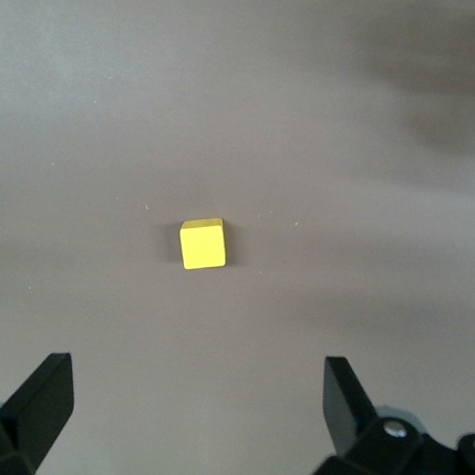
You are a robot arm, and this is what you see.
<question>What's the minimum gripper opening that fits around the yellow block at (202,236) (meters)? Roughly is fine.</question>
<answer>0.05 meters</answer>
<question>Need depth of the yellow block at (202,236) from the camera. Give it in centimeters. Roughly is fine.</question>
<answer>50 centimeters</answer>
